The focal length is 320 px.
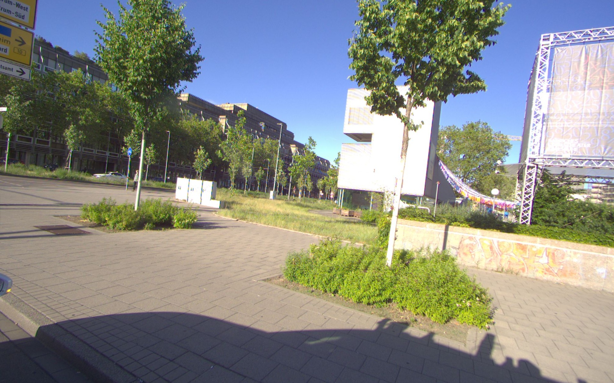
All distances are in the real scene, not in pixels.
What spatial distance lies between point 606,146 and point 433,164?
22217 millimetres

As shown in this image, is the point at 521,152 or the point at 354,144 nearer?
the point at 521,152

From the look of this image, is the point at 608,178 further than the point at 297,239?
Yes

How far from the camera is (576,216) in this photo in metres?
12.4

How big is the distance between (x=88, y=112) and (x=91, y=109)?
2.84 metres

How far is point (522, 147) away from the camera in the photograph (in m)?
17.2

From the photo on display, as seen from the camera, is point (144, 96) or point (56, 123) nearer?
point (144, 96)

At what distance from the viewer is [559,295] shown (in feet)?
19.7

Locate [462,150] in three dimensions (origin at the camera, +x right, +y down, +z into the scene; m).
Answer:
(31.96, -9.96, 65.61)

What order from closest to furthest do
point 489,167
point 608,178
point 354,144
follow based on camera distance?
1. point 608,178
2. point 354,144
3. point 489,167

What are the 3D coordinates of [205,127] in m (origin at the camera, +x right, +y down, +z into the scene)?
(-25.33, -17.26, 77.47)

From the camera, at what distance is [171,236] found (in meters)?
7.43

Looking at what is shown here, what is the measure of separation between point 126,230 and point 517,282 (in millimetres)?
8911

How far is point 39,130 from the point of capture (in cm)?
5447

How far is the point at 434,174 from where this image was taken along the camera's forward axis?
35656 millimetres

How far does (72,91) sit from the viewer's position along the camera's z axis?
5265cm

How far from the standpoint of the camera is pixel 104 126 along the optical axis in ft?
183

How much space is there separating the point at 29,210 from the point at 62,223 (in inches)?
97.4

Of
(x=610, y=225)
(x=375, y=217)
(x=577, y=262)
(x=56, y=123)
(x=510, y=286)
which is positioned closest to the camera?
(x=510, y=286)

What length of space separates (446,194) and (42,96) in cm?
6133

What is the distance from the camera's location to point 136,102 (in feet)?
28.3

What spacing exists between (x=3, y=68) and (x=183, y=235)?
7243 millimetres

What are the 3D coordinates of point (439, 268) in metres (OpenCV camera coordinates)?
(2.22, 1.12, 5.36)
